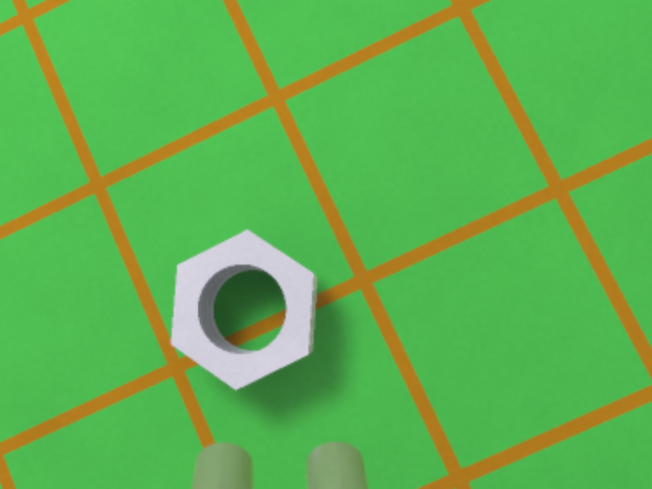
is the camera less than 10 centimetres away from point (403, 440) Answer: No.
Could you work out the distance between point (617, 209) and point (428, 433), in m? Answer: About 0.072 metres.
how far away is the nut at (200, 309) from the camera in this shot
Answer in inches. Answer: About 5.9 inches.
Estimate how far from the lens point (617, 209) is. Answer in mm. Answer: About 163 millimetres.
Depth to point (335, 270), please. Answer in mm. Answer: About 164 millimetres.
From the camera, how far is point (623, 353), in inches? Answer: About 6.3 inches.
